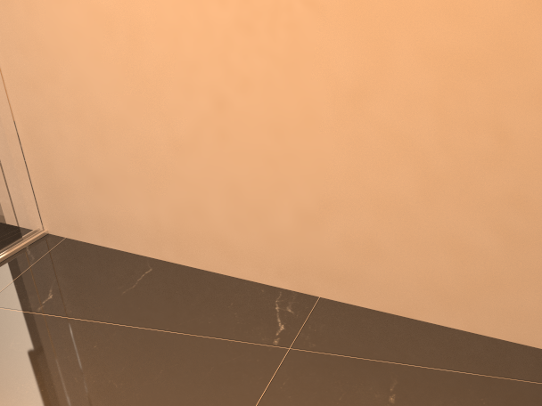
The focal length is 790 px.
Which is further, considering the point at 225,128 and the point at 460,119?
the point at 225,128

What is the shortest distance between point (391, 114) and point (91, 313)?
142 cm

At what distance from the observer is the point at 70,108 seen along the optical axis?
3.32 meters

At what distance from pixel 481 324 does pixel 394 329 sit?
303mm

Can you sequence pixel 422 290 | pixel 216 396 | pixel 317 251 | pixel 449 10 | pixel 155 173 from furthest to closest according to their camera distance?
pixel 155 173 → pixel 317 251 → pixel 422 290 → pixel 216 396 → pixel 449 10

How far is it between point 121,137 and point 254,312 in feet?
2.98

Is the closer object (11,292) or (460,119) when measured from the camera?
(460,119)

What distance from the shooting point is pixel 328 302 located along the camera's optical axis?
9.77ft

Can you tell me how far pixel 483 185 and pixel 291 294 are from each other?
936 millimetres

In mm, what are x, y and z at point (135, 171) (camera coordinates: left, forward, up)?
(558, 3272, 129)

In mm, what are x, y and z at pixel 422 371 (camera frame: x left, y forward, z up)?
(-495, 2543, -550)

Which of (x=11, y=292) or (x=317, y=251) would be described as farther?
(x=11, y=292)

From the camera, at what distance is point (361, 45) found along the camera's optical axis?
8.11 ft

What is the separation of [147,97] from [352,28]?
0.95m

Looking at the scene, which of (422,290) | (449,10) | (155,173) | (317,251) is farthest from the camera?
(155,173)

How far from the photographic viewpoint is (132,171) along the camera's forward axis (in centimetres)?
328

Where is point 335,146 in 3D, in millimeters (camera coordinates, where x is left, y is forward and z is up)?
(-220, 2685, 192)

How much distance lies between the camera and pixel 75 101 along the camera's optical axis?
3284 mm

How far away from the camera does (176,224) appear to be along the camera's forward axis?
328cm

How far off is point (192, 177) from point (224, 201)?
0.16m

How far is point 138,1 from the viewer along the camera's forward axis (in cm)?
288

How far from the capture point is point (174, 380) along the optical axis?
2646 mm

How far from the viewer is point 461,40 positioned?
90.2 inches
